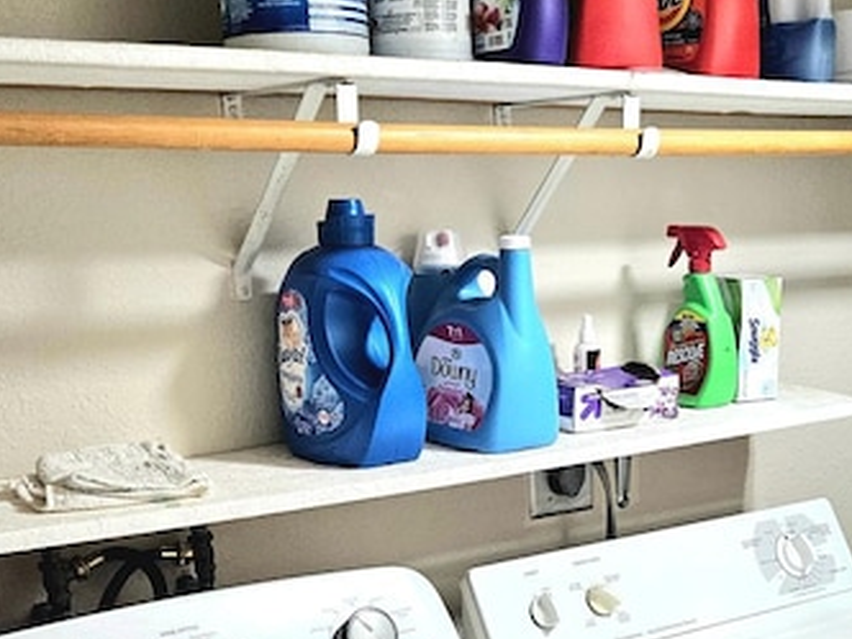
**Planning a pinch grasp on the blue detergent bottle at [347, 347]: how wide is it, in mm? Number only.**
144

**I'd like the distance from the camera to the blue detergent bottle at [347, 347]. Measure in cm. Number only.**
213.7

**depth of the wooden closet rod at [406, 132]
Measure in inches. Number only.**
80.8

